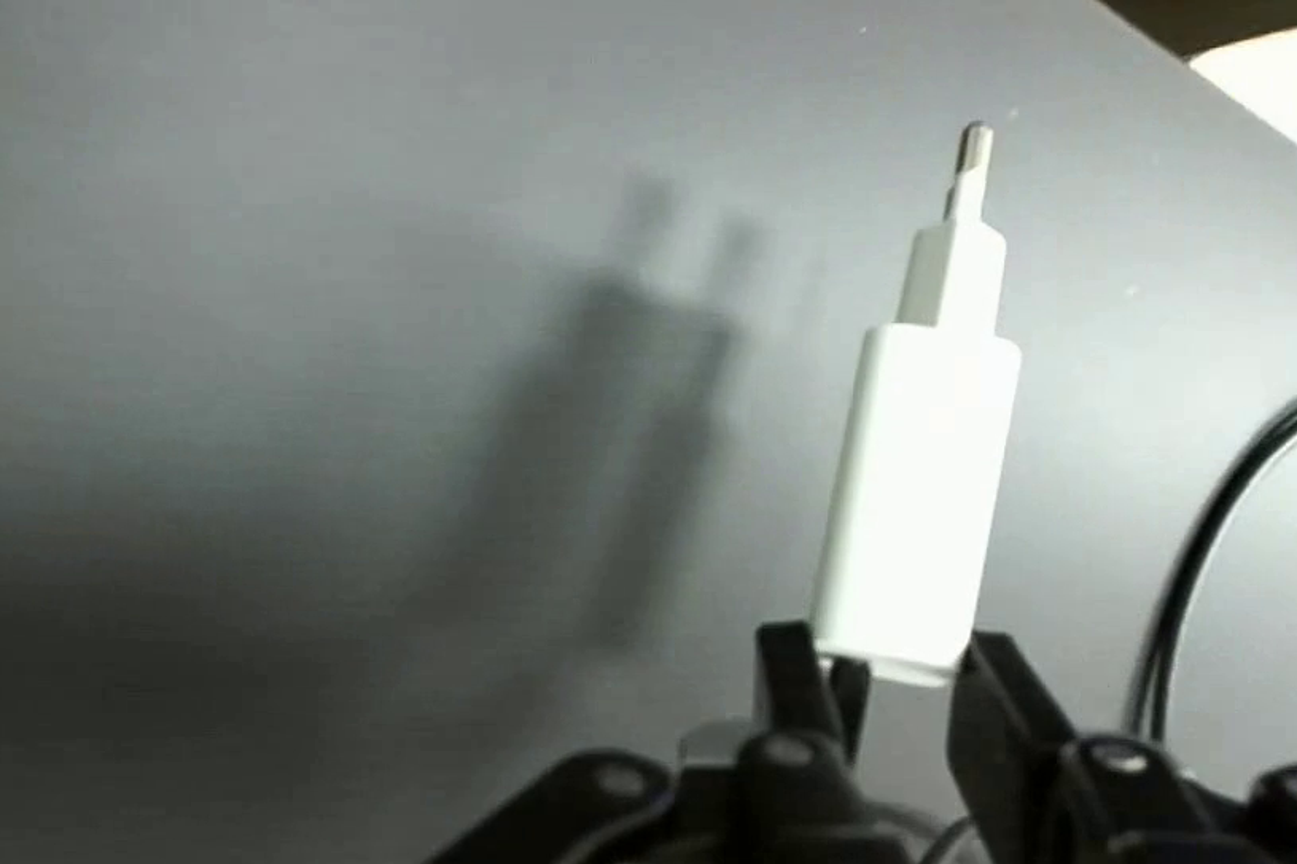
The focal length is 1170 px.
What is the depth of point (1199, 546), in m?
0.297
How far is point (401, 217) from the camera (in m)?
0.199
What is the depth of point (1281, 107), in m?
0.287
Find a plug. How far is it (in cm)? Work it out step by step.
Location: (922, 494)
Edge pixels: (855, 387), (1011, 416)
Size in pixels = sqrt((1011 - 855)**2 + (416 - 387)**2) = 159 px
Physical size ~ 2.4 cm
Distance = focal length * physical size / size in pixels = 1170 * 2.4 / 159 = 17.7 cm
